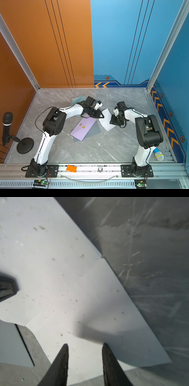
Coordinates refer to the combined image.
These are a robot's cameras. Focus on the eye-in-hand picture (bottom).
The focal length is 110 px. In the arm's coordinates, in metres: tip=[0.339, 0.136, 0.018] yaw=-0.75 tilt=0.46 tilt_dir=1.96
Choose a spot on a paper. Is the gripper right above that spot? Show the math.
Paper: pixel (51, 270)
Spot straight below the gripper: (90, 342)
Offset right in the picture ≈ -0.032 m
Offset up in the picture ≈ 0.063 m
Picture right, in the arm's axes = (cos(yaw), sin(yaw)) = (cos(-0.75), sin(-0.75)) = (0.732, -0.682)
Picture up, in the arm's axes = (-sin(yaw), cos(yaw)) = (0.682, 0.732)
Move = offset right × picture right + offset up × picture up = -0.032 × (0.732, -0.682) + 0.063 × (0.682, 0.732) = (0.020, 0.068) m
Target = tip + move = (0.339, 0.136) + (0.020, 0.068) = (0.359, 0.204) m
Length of the move = √(0.020² + 0.068²) = 0.071 m
Lined up (within 0.02 m)? 0.071 ≥ 0.02, so no
